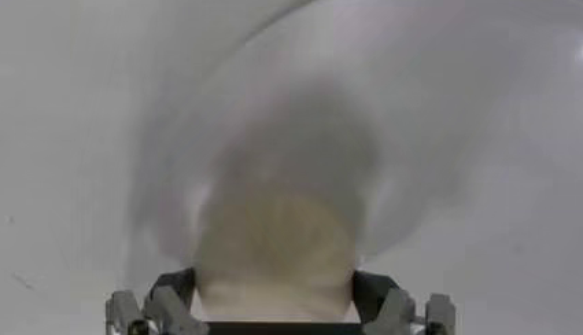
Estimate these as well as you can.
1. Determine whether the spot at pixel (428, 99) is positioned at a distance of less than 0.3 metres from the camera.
Yes.
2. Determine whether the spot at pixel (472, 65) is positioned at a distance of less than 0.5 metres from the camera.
Yes.
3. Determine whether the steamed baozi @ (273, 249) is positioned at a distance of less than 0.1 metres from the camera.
No.
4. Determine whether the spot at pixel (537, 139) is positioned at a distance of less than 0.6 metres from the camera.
Yes.
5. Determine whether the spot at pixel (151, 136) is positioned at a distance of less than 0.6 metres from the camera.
Yes.
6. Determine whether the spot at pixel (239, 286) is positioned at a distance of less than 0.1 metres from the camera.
No.
